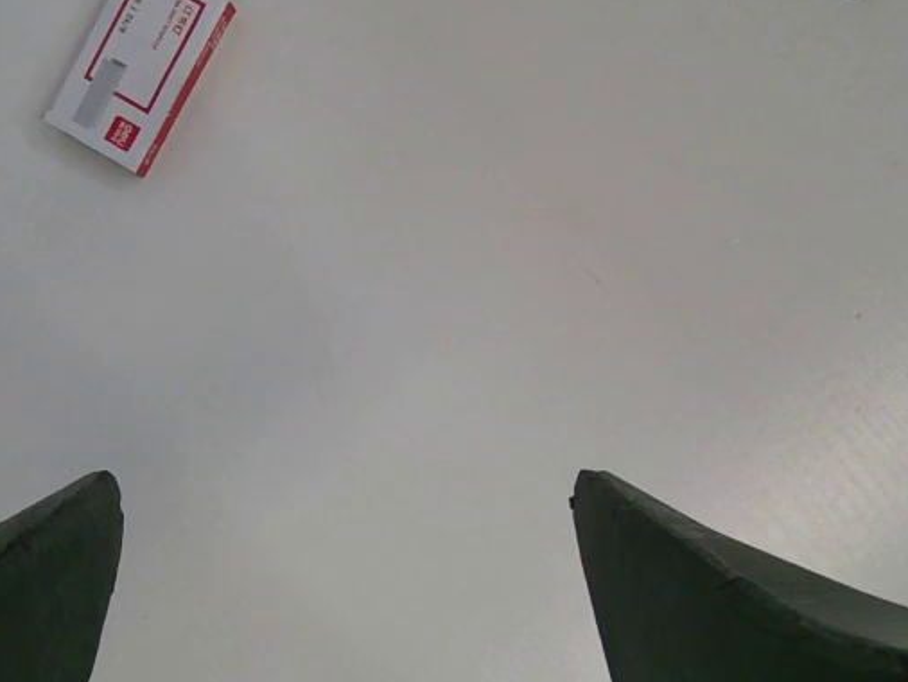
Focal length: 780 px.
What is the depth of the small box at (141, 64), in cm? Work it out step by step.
Physical span ≈ 4.1 cm
Edge pixels: (91, 36), (191, 92)
Span in pixels = √((191 − 91)² + (92 − 36)²) = 115 px
Depth = focal length × physical span ÷ span in pixels = 780 × 4.1 ÷ 115 = 27.8 cm
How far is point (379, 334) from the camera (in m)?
0.275
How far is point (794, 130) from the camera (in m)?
0.259
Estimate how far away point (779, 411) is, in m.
0.263
